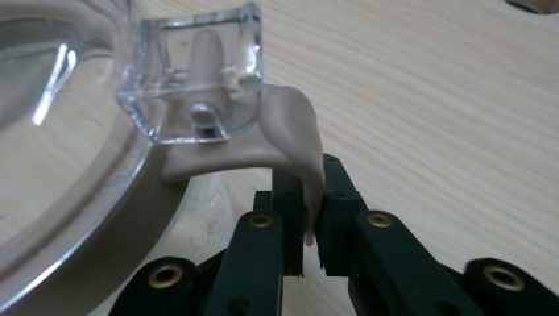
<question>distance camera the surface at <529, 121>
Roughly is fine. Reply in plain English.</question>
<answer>Approximately 17 cm.</answer>
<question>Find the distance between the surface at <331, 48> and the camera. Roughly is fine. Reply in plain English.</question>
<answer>It's about 20 cm away.</answer>
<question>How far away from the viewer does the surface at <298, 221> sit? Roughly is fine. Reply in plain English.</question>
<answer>8 cm or so.</answer>
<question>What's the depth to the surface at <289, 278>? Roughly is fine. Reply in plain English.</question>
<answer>Roughly 12 cm.</answer>
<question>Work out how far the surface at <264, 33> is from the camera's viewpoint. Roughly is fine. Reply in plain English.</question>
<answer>20 cm.</answer>
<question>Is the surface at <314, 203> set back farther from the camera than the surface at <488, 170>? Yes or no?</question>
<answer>No</answer>
